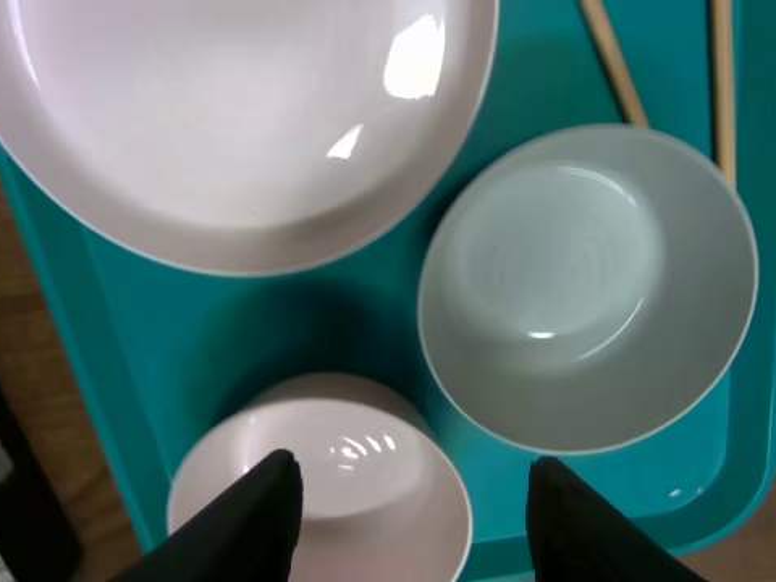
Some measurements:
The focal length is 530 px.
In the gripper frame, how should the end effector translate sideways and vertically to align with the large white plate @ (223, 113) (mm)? The sideways and vertical offset from the gripper's axis to the large white plate @ (223, 113) is 74 mm to the left and 45 mm up.
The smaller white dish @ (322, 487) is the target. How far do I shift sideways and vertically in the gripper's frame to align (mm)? In the gripper's own frame, pointing the fingers straight at the smaller white dish @ (322, 487) calls for a shift of 45 mm to the left and 121 mm down.
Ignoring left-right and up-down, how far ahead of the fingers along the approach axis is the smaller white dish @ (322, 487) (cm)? It's 11.3 cm.
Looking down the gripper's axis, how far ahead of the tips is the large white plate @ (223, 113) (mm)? The large white plate @ (223, 113) is 141 mm ahead.
